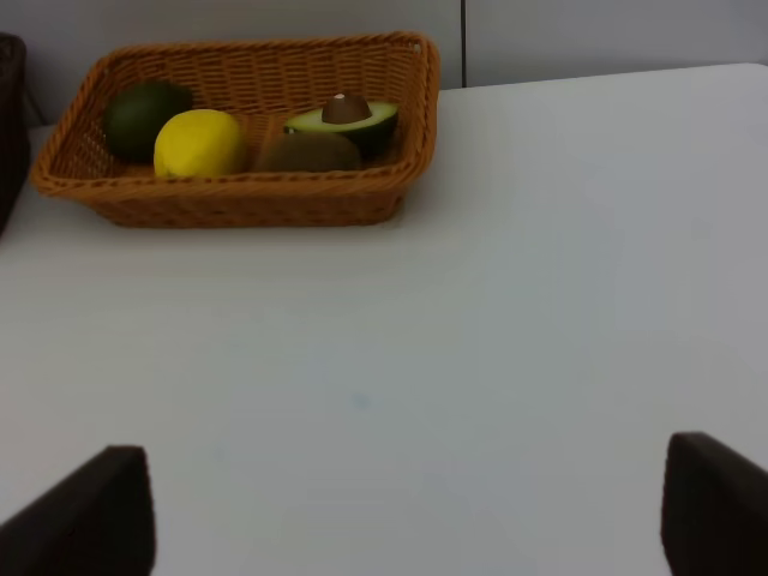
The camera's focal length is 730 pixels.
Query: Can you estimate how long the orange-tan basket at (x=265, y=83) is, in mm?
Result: close to 303 millimetres
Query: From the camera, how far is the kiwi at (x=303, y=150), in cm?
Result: Maybe 54.7 centimetres.
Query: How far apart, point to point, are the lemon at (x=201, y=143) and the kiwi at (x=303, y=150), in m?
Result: 0.081 metres
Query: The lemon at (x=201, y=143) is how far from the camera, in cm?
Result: Somewhere near 56.0 centimetres.
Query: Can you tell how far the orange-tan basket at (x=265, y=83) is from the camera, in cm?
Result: Close to 67.4 centimetres.
